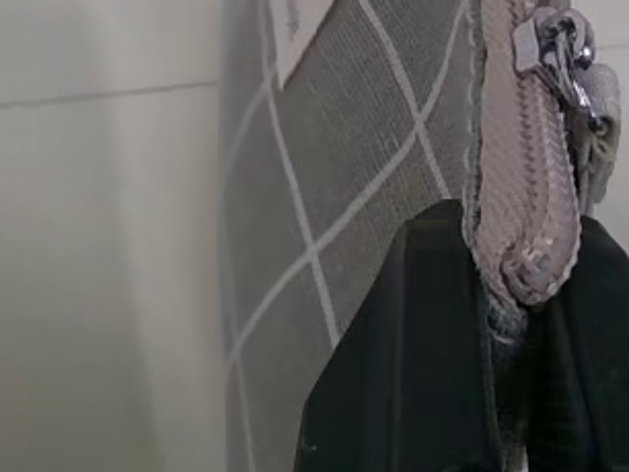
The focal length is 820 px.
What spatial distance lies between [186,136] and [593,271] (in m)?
0.206

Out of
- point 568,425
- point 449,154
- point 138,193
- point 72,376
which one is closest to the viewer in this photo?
point 568,425

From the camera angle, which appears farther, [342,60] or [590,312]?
[342,60]

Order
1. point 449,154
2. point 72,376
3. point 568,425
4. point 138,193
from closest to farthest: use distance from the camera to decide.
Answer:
point 568,425 → point 449,154 → point 72,376 → point 138,193

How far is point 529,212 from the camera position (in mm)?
74

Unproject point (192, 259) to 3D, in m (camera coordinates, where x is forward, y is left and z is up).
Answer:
(0.230, 0.033, -0.006)

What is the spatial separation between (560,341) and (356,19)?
0.291ft

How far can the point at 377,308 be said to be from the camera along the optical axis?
0.072 m

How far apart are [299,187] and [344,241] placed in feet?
0.085

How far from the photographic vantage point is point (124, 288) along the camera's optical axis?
0.215 m

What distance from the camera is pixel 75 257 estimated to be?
216 mm

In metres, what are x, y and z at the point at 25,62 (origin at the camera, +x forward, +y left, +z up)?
(0.263, 0.090, 0.055)

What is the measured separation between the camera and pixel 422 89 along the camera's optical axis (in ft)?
0.378

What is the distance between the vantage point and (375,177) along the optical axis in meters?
0.126

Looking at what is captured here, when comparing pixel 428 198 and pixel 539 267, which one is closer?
pixel 539 267

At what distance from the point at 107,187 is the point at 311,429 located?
0.184 metres

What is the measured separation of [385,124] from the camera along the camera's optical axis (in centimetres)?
12.5

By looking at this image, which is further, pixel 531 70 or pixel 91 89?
pixel 91 89

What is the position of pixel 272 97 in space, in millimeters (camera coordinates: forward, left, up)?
(181, 9, 31)

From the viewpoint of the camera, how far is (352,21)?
0.143m

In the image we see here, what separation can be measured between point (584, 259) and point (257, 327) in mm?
105

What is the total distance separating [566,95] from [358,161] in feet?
0.175

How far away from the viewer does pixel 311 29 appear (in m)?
0.162
